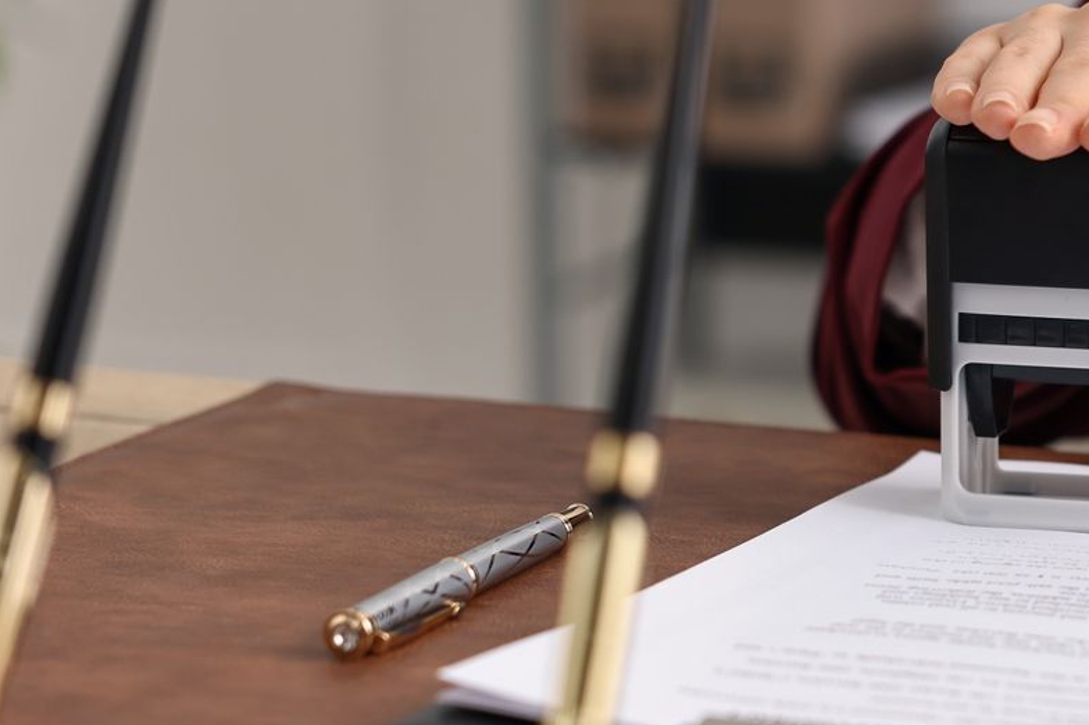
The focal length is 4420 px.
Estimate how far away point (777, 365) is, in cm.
305.9
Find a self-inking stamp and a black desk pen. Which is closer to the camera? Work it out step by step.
Self-inking stamp: pixel (1081, 317), depth ≈ 104.6 cm
Black desk pen: pixel (611, 567), depth ≈ 74.4 cm
Depths: 74.4 < 104.6
Closer to the camera: black desk pen
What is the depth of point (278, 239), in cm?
299.7
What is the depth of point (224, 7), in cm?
295.0
